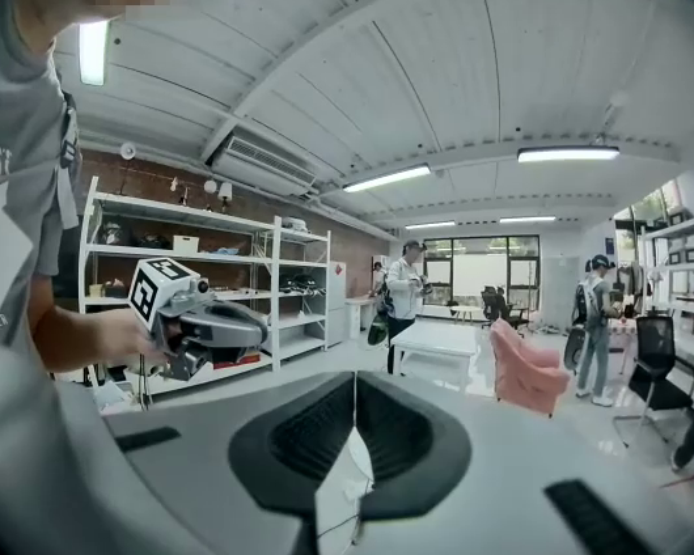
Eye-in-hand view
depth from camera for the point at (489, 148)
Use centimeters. 114.8
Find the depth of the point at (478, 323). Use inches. 120.0
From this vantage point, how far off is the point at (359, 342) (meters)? 2.412
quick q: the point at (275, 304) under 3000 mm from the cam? Yes.
